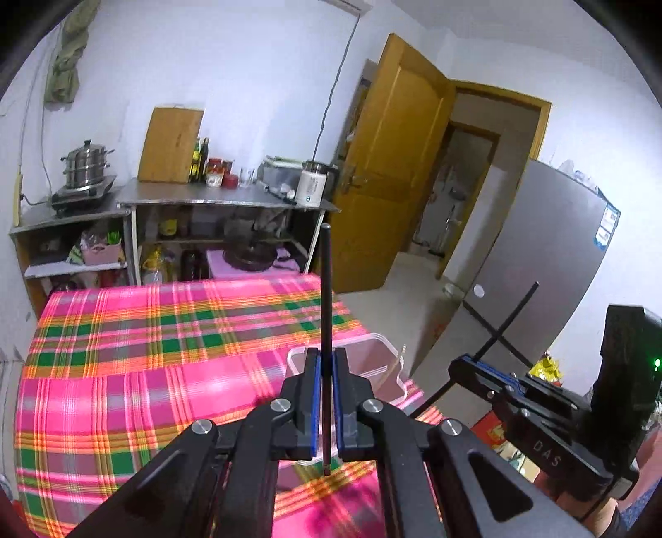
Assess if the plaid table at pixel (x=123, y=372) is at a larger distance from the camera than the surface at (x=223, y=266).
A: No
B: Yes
A
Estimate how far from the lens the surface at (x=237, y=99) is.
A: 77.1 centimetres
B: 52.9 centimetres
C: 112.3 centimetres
C
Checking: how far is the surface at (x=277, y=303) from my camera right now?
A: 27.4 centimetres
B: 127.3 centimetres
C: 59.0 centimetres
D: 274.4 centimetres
C
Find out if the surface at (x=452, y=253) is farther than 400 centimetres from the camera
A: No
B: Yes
A
